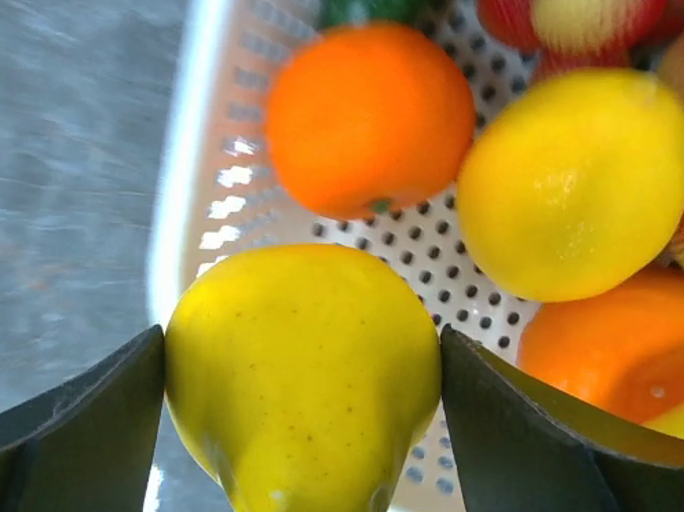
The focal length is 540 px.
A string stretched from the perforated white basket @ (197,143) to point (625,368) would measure 158 mm.
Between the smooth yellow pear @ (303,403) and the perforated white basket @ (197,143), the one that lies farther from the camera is the perforated white basket.
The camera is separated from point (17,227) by 283 mm.
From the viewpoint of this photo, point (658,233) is 158 mm away.
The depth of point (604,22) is 159 mm.
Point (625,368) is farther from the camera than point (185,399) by 57 mm.
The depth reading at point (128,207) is 271 mm.
